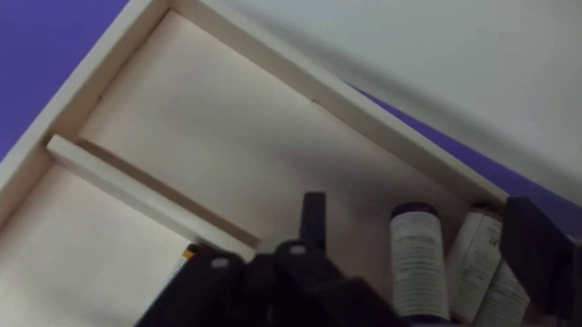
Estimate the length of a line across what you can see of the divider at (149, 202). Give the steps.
Actual span ~ 8.3 cm
Edge pixels: (47, 143), (236, 253)
Span in the image = sqrt((236 - 47)**2 + (253 - 143)**2) = 219 px
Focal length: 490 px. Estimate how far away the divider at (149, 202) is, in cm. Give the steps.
Depth = focal length * actual span / span in the image = 490 * 8.3 / 219 = 18.6 cm
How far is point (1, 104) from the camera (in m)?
0.207
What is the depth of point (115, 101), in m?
0.217
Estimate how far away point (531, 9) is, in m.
0.306
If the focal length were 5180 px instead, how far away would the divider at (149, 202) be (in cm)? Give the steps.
Depth = focal length * actual span / span in the image = 5180 * 8.3 / 219 = 196.3 cm
